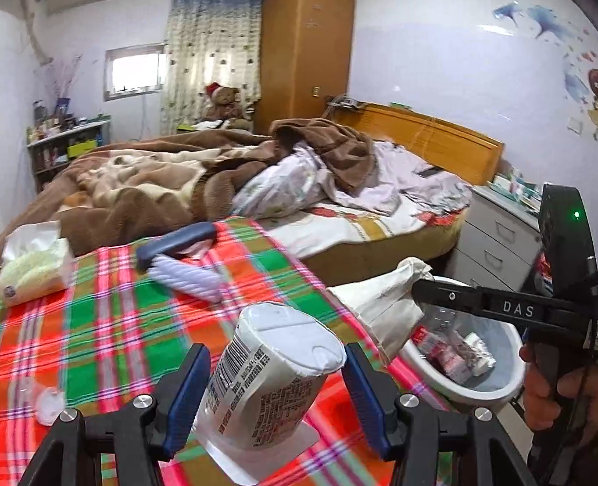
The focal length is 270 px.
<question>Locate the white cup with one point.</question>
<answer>(271, 387)</answer>
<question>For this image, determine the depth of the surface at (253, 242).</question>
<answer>I'd estimate 17.8 inches.</answer>
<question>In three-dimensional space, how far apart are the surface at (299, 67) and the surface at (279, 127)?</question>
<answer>48.1 inches or so.</answer>
